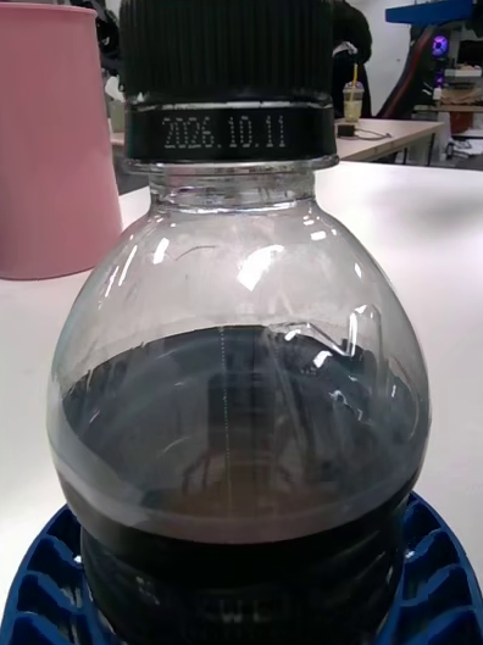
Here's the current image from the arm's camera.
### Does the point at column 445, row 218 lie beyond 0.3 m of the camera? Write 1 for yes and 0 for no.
1

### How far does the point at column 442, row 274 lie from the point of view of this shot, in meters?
0.432

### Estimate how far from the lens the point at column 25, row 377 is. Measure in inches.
12.5

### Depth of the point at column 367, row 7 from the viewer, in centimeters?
529.4

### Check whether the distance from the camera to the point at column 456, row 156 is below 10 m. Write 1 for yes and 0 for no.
1

